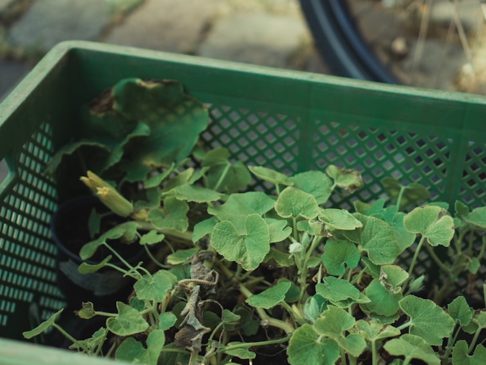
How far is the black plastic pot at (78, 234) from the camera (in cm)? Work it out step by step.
Edges: (96, 198), (96, 304)
Actual size ≈ 8.8 cm
Size in the image = 304 − 198 = 106 px
Focal length ≈ 1470 px
Depth = focal length × actual size ÷ size in the image = 1470 × 8.8 ÷ 106 = 122.0 cm
